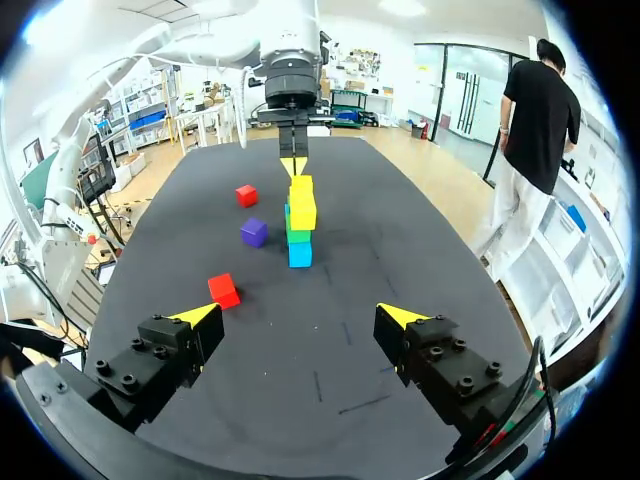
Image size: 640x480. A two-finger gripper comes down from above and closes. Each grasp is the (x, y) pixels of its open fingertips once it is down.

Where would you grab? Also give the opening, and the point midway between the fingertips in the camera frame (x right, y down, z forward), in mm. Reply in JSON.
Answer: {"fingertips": [[227, 200], [266, 195]], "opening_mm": 82, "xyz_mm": [-120, -71, 414]}

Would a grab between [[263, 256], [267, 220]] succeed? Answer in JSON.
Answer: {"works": false, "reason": "slips"}

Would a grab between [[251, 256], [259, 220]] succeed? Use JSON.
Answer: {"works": true}

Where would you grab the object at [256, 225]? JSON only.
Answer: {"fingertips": [[240, 248], [270, 226]]}

